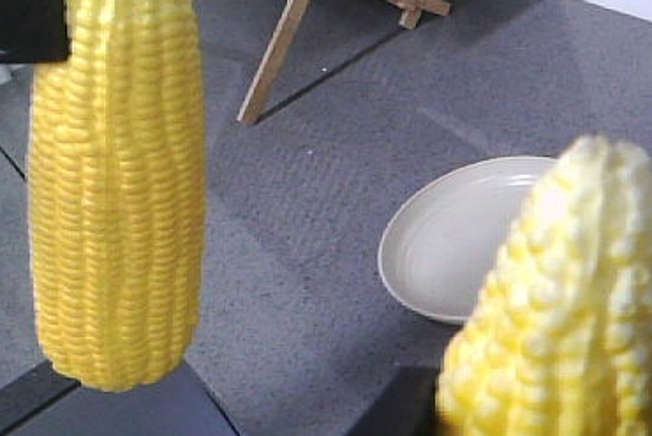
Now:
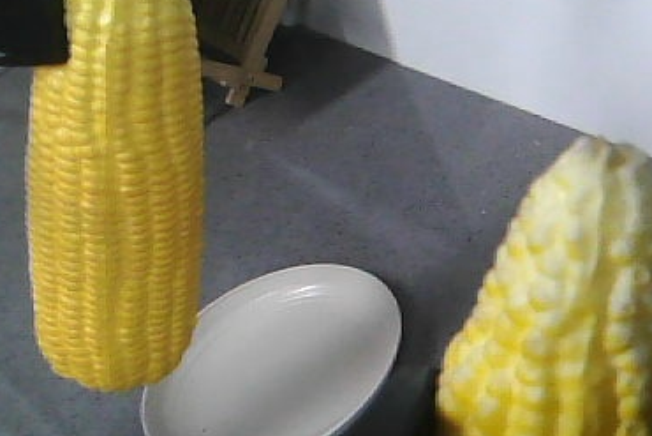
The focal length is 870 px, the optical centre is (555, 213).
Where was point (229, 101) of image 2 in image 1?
[403, 23]
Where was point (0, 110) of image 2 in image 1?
hidden
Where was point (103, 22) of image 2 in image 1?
moved
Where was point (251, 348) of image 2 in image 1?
[465, 224]
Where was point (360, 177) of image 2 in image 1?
[542, 88]
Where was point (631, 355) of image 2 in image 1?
moved
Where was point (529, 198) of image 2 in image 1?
moved
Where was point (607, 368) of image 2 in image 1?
moved
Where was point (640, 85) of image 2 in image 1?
out of view
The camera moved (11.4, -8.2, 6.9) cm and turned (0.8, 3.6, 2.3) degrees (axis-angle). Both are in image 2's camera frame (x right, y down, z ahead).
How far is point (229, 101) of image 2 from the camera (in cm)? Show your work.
In image 1: (403, 23)
Lens distortion: small
Without the rotation = (403, 23) rotated by (-0.8, -3.6, -2.3) degrees = (339, 41)
Disparity in x = 339 − 229 = 110 px
Pixels from centre = 339 − 555 = -216 px
Depth = (focal length × move right − pixels from centre × move ahead) / disparity = (870 × 11.4 − (-216) × 6.9) / 110 = (9918 − (-1490.4)) / 110 = 11408.4 / 110 = 103.7 cm
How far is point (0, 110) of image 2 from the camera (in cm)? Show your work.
In image 1: hidden, so can't triangulate
Estimated depth ≈ 110.4 cm
